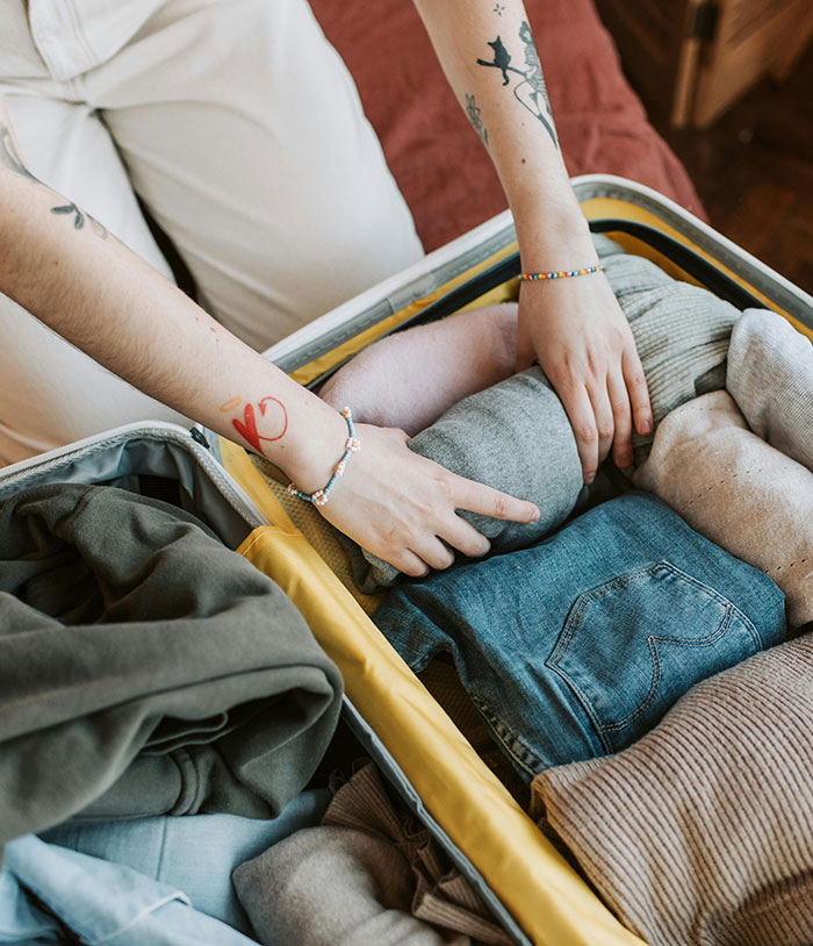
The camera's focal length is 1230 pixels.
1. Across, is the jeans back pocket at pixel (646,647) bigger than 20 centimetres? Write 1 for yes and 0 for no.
0
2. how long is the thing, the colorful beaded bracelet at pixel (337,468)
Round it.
7 centimetres.
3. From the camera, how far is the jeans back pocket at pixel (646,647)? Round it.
84 centimetres.
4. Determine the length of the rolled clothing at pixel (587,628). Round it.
26 centimetres.
